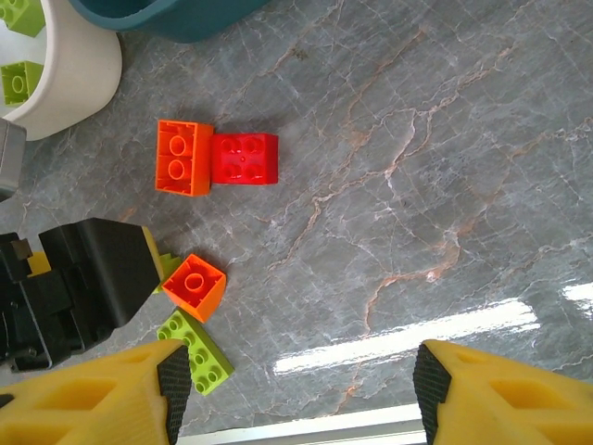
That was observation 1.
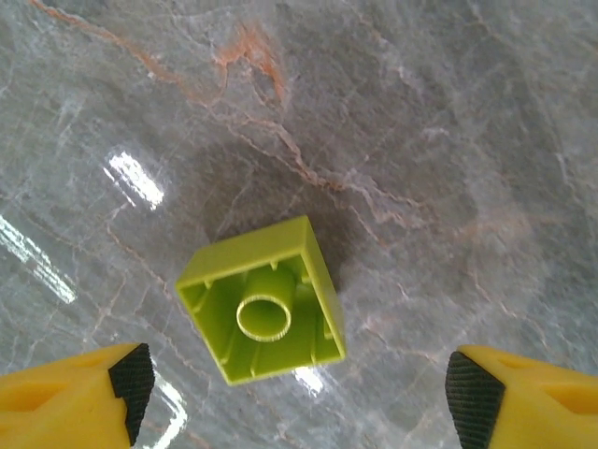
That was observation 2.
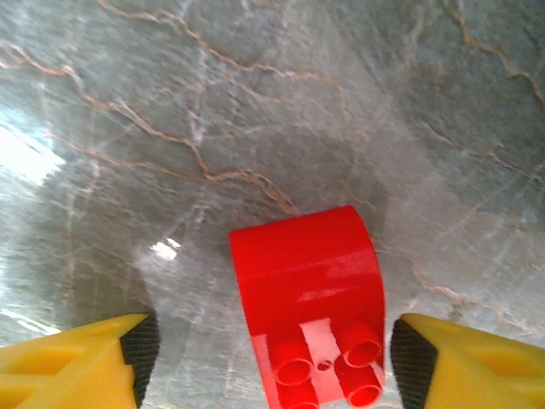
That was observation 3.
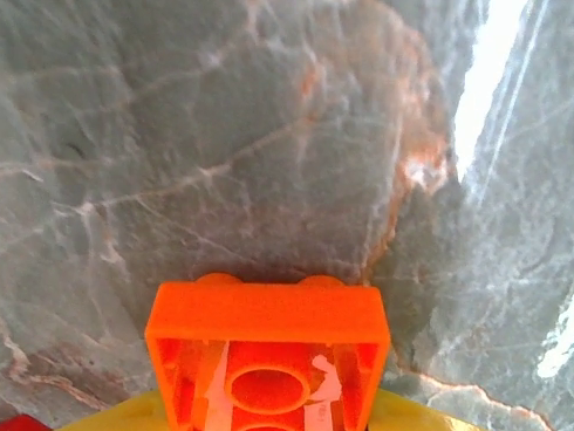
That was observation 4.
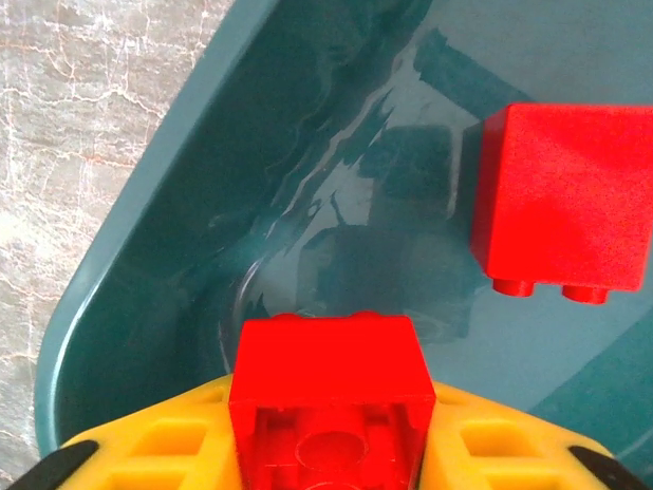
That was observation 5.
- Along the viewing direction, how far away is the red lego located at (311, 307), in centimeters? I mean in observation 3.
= 7.2
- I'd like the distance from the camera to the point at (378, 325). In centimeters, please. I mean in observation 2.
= 11.2
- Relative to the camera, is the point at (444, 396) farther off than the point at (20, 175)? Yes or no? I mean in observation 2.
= yes
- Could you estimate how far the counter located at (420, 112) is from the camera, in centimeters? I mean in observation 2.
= 8.7
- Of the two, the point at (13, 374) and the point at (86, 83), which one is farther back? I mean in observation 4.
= point at (13, 374)
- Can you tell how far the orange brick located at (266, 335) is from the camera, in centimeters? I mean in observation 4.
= 5.6
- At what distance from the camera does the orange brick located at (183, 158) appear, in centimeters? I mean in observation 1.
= 24.3
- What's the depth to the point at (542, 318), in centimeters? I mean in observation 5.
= 12.4
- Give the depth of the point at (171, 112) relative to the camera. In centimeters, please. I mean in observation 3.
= 6.8
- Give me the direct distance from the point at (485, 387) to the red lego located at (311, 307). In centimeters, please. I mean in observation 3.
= 3.3
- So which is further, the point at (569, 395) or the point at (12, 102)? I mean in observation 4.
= point at (569, 395)
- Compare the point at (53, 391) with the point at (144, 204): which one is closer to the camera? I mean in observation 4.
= point at (144, 204)
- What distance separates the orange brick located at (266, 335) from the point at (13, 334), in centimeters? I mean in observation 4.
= 5.3
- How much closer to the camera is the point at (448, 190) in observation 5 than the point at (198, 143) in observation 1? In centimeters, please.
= 11.2
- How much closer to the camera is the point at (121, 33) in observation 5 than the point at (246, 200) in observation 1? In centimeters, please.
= 11.9
